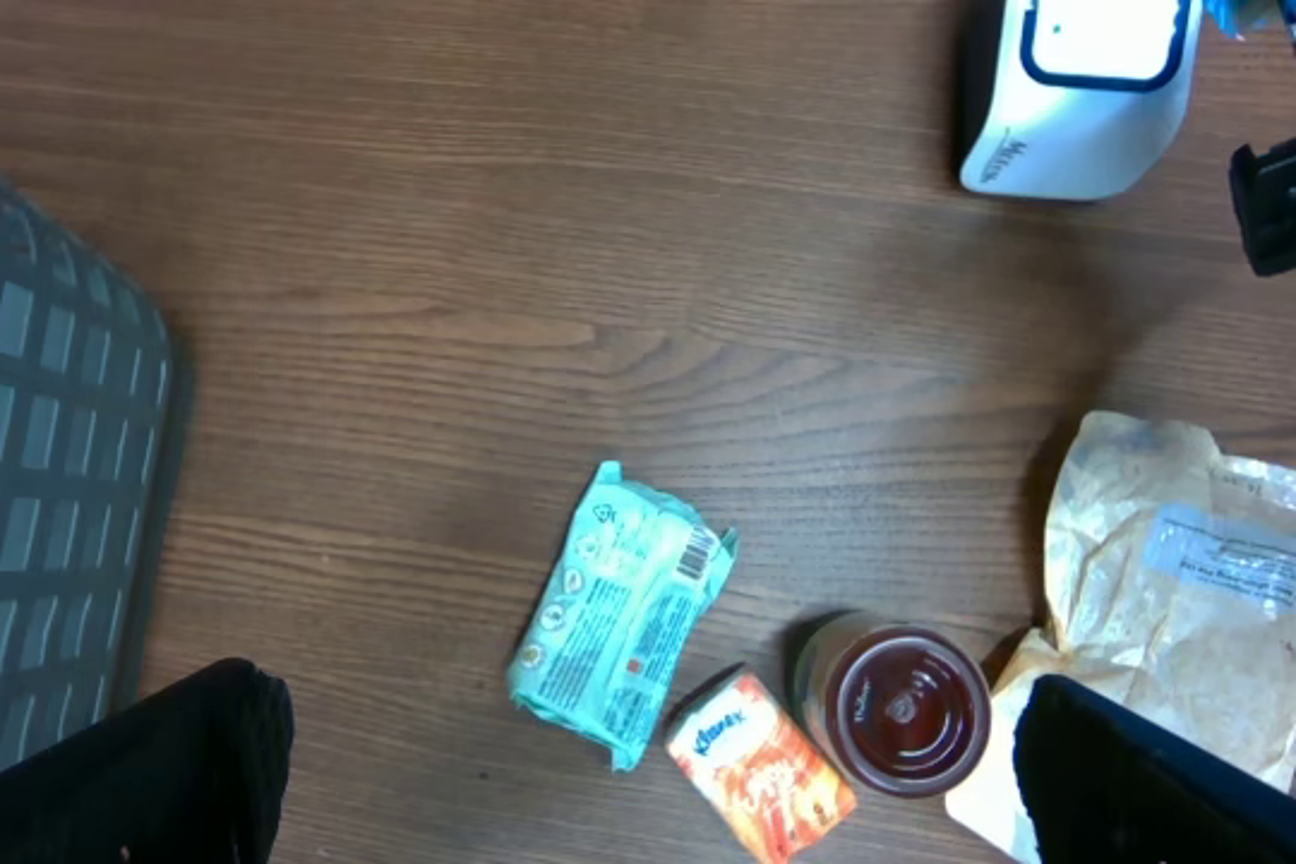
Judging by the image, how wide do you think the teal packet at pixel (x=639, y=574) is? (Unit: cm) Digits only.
6.7
